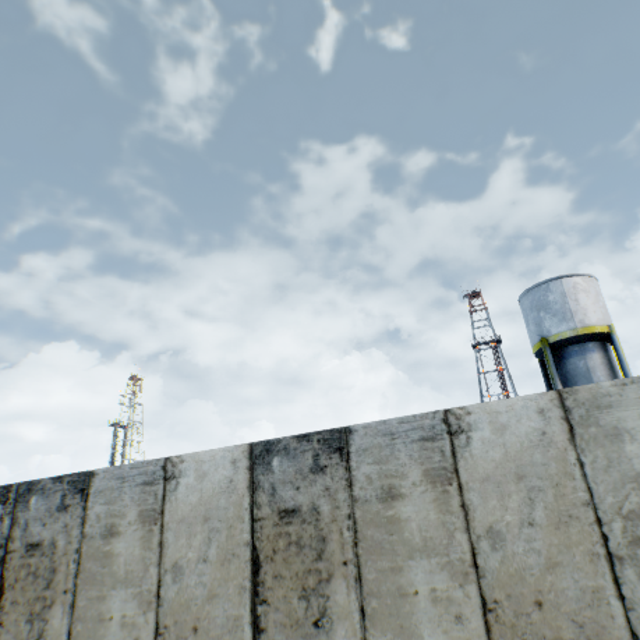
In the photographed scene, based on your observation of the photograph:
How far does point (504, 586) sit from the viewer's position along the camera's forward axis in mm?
4155

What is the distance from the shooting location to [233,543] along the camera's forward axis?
17.6 ft

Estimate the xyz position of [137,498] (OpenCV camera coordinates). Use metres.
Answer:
(-2.29, 2.28, 6.09)

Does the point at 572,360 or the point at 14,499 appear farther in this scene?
the point at 572,360

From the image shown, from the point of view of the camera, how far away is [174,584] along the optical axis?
5.48 metres

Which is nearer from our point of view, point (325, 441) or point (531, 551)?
point (531, 551)

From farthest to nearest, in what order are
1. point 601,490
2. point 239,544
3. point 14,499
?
point 14,499 > point 239,544 > point 601,490

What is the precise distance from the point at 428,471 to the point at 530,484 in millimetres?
1041

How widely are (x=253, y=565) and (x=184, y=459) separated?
161 cm

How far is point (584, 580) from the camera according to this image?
12.8ft

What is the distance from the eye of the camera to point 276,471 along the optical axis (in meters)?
5.47

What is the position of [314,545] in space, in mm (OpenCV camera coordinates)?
(-24, 2473, 4995)

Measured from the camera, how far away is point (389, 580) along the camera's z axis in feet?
15.0

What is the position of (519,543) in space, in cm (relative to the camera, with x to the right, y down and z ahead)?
(198, 218, 422)

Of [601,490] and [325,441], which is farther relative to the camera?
[325,441]

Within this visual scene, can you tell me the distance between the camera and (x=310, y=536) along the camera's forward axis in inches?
199

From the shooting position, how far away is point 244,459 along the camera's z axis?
569cm

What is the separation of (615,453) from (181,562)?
16.3ft

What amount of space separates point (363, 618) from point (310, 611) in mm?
583

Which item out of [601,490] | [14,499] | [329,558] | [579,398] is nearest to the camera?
[601,490]

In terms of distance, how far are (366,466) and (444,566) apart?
127 centimetres

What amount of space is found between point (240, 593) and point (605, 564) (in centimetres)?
379

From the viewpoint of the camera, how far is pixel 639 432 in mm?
4109
